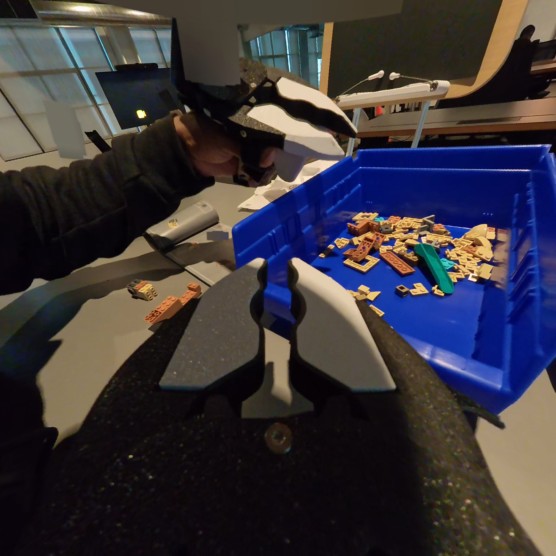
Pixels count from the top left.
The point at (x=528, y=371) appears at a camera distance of 0.111 metres.
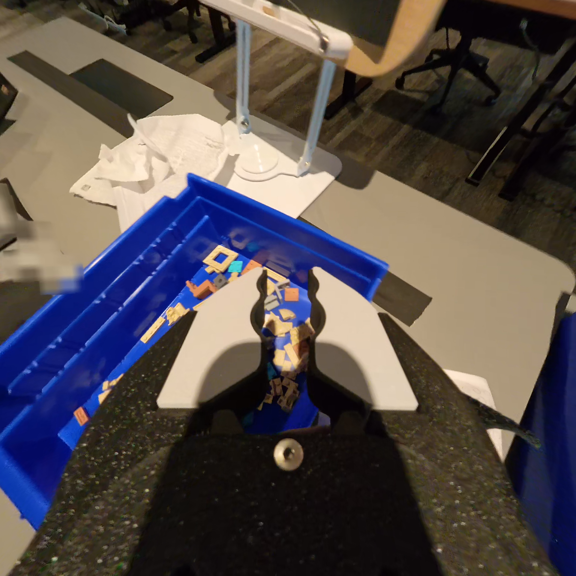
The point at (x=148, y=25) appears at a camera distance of 2.334 metres.
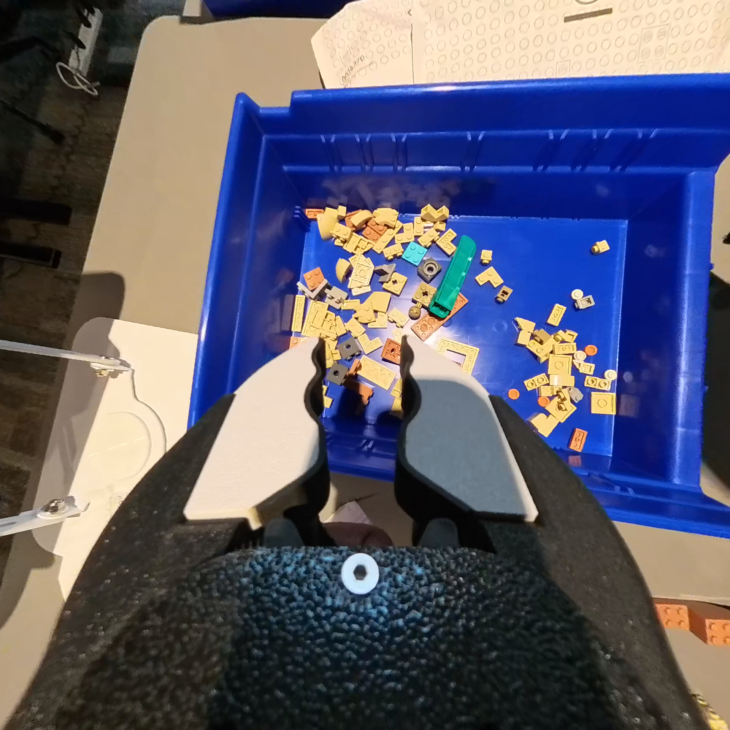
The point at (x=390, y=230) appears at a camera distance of 0.261 metres.
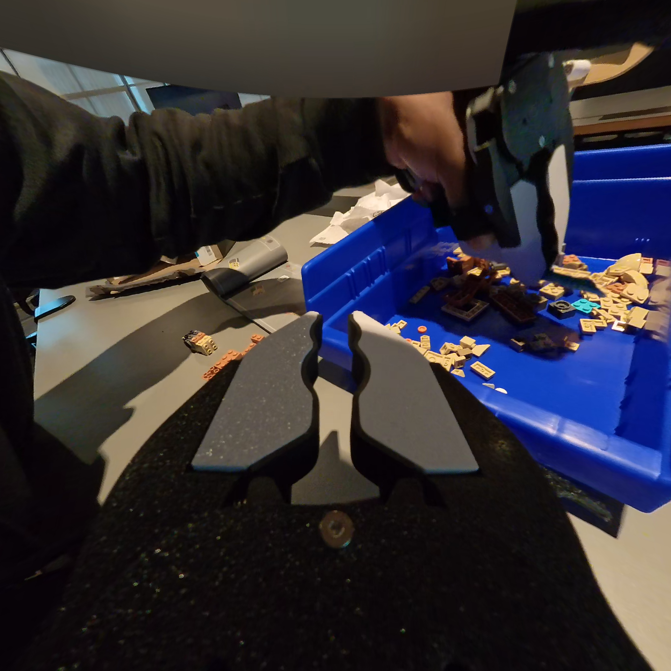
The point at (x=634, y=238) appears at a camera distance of 0.276 metres.
